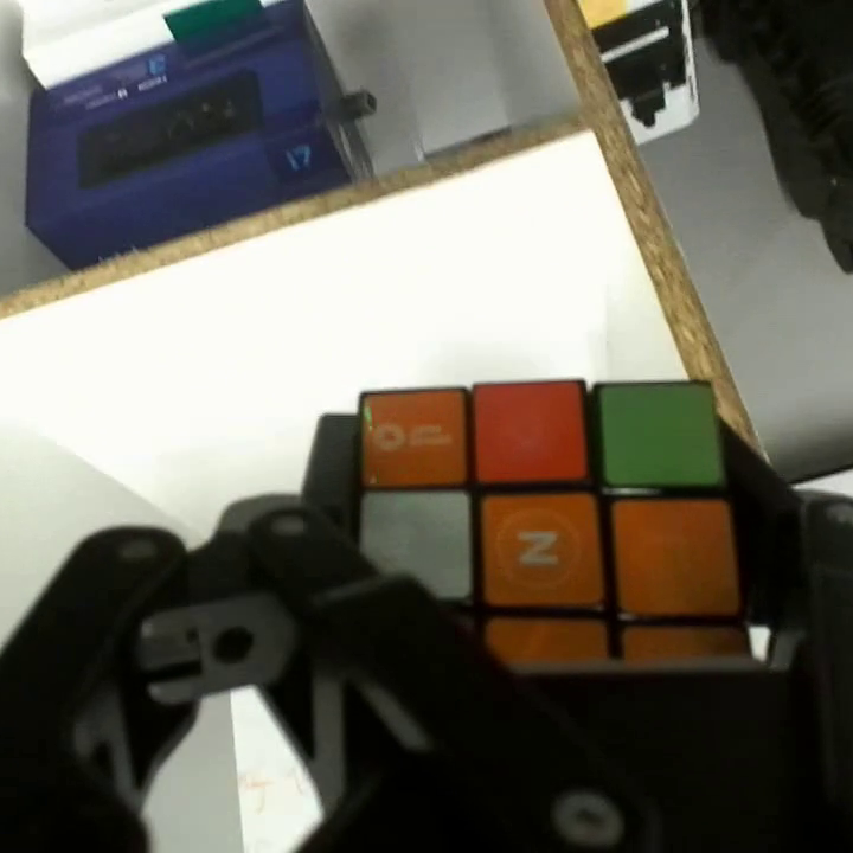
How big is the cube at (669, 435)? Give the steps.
True span: about 2.0 cm
Opposite edges: (600, 437), (720, 434)
Span in the image = sqrt((720 - 600)^2 + (437 - 434)^2) = 120 px
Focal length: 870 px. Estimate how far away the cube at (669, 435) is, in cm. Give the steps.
Distance from the camera = focal length * true span / span in the image = 870 * 2.0 / 120 = 14.5 cm
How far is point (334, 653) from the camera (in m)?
0.09
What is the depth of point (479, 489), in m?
0.14
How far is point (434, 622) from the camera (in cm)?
9.2
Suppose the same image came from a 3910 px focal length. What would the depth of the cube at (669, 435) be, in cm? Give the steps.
Distance from the camera = focal length * true span / span in the image = 3910 * 2.0 / 120 = 65.2 cm
